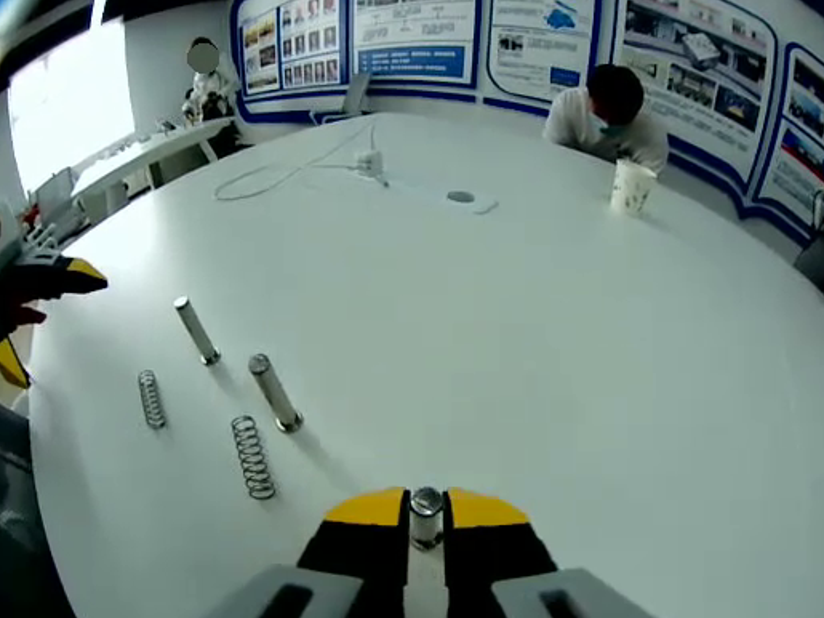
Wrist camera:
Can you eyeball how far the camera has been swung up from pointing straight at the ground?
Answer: 49 degrees.
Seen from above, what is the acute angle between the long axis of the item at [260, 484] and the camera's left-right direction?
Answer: 63 degrees.
